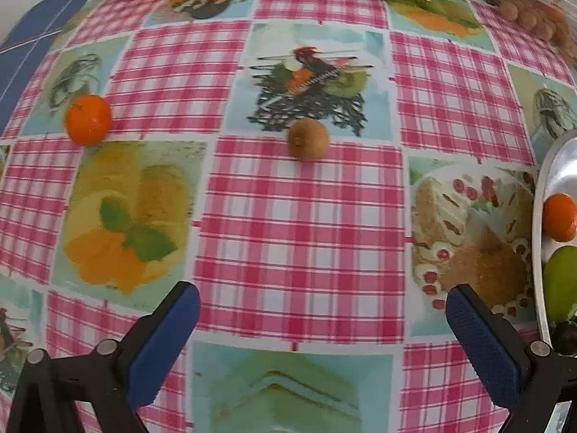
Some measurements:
Operator: Looking from the camera, should the label 'the brown kiwi-like fruit at (309, 137) is on the right of the tangerine at (560, 222)' be rejected?
Robot: yes
Operator: To carry the tangerine at (560, 222) over to the brown kiwi-like fruit at (309, 137), should the arm head toward the right side of the frame?
Robot: no
